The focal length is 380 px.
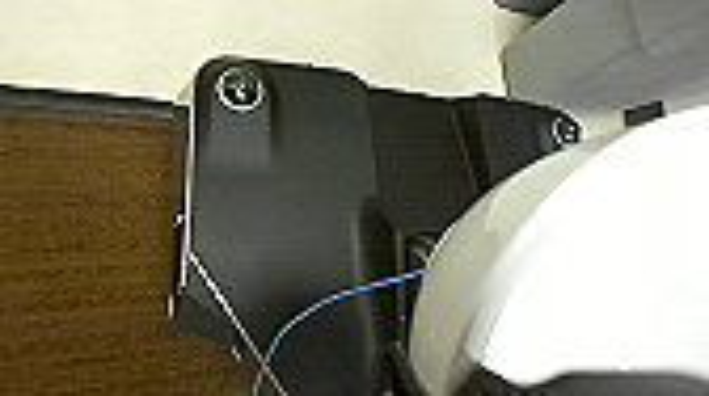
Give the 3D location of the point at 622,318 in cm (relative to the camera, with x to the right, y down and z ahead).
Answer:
(10.5, 4.7, 15.0)

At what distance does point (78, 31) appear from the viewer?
2.140ft

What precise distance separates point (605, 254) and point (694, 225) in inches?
1.64

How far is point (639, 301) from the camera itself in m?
0.153

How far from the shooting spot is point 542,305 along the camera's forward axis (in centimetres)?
13.9

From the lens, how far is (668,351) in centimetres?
15.2

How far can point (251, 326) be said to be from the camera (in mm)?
390

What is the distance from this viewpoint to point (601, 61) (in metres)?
0.787

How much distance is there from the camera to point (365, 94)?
0.530m

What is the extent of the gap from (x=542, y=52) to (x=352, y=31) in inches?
18.29

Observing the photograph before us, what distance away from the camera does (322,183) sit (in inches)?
18.50

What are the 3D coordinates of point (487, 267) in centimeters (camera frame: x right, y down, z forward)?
(4.7, 2.5, 13.6)

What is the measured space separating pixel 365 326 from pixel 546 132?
0.467 m

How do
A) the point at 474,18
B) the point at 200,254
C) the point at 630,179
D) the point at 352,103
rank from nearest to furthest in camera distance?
the point at 630,179
the point at 200,254
the point at 352,103
the point at 474,18

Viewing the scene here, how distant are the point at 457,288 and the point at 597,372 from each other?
0.170 ft

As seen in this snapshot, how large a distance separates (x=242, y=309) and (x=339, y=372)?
0.122 meters

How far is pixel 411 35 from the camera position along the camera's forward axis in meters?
0.927

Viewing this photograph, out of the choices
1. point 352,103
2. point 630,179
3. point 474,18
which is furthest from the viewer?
point 474,18

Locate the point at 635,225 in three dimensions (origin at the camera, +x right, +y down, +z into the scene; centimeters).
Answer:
(10.7, 1.0, 14.6)

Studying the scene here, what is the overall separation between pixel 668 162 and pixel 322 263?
341 millimetres

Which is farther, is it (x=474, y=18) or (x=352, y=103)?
(x=474, y=18)

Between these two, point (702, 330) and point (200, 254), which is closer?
point (702, 330)

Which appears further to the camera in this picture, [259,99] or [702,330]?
[259,99]
